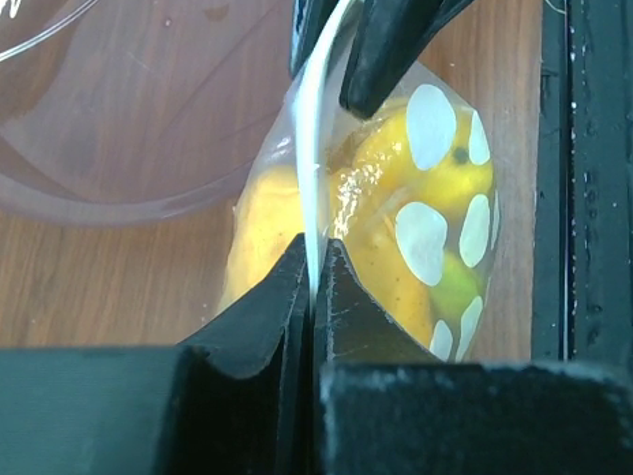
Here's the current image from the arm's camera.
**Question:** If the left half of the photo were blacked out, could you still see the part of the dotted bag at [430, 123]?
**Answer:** yes

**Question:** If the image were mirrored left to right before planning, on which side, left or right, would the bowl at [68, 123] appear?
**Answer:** right

